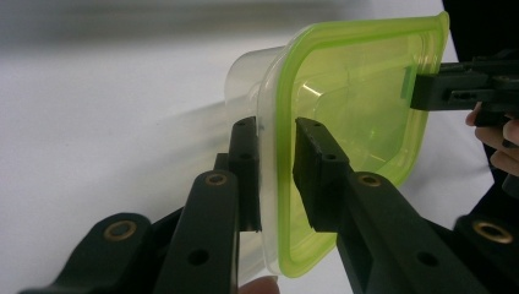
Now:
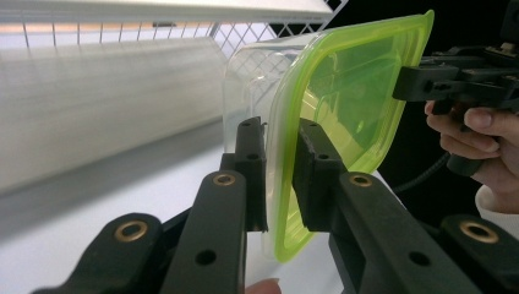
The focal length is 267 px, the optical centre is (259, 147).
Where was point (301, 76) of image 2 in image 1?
moved
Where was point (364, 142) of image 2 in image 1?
moved
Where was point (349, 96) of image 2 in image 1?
moved
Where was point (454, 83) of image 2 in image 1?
moved
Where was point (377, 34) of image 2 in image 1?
moved
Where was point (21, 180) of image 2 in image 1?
out of view
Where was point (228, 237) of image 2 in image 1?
on the gripper
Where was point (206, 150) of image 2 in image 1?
[293, 23]
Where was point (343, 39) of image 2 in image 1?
moved
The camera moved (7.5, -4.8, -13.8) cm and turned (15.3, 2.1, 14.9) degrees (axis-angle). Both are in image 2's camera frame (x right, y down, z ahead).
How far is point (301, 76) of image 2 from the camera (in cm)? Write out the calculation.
In image 1: it moved, so can't triangulate
Depth ≈ 9.6 cm
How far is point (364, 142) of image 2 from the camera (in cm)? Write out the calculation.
In image 1: it moved, so can't triangulate
Depth ≈ 20.7 cm
